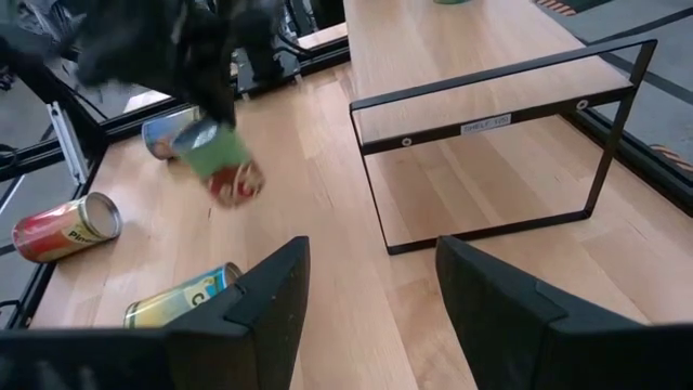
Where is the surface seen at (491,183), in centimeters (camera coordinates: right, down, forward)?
(16.6, -1.1, 40.0)

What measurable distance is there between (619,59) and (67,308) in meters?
0.621

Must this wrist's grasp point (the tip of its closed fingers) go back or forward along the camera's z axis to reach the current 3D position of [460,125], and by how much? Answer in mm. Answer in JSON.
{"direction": "forward", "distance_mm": 155}

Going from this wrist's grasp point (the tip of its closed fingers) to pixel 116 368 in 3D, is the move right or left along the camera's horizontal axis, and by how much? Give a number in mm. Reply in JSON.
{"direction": "left", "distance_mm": 34}

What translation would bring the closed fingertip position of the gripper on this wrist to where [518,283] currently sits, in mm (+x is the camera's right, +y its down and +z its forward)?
(25, 0, -36)

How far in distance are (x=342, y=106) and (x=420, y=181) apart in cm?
21.9

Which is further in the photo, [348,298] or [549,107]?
[348,298]

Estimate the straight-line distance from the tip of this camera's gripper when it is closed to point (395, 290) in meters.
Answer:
0.249

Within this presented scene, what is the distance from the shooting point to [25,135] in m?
2.738

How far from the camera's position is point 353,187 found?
0.450m

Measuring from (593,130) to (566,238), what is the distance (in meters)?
0.155

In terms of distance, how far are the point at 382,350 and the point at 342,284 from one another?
0.078 metres

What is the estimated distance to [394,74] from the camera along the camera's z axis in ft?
1.076

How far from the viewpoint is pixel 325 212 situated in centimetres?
43.3

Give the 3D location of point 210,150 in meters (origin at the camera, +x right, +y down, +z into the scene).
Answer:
(-0.128, -0.041, 0.336)

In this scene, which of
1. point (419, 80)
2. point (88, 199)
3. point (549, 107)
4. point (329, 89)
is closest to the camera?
point (549, 107)

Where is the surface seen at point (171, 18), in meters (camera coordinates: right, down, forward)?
(-0.118, -0.119, 0.239)

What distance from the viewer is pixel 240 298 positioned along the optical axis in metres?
0.066

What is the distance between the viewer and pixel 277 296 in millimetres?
69

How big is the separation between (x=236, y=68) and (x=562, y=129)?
0.590m

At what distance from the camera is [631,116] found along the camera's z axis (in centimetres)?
152.6

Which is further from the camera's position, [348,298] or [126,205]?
[126,205]

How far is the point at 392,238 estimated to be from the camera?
0.384m

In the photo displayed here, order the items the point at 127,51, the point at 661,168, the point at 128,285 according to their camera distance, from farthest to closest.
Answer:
1. the point at 128,285
2. the point at 661,168
3. the point at 127,51

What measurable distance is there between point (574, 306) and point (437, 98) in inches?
9.67

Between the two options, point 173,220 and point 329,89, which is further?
point 329,89

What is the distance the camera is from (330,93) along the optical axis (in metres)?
0.616
